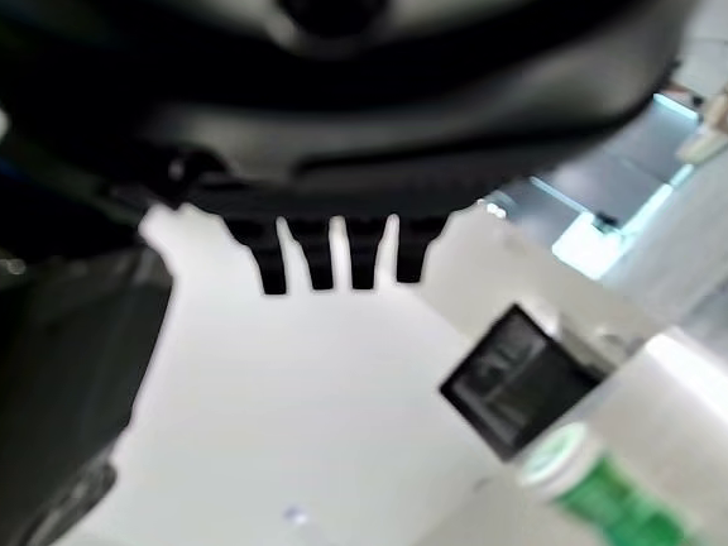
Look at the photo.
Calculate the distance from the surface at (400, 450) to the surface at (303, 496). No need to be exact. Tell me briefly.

Just about 295 mm.

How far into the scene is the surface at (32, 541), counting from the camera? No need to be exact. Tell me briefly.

90 mm, roughly.

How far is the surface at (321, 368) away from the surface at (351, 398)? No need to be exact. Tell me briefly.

~122 mm

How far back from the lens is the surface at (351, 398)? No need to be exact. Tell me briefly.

1065 mm or so.

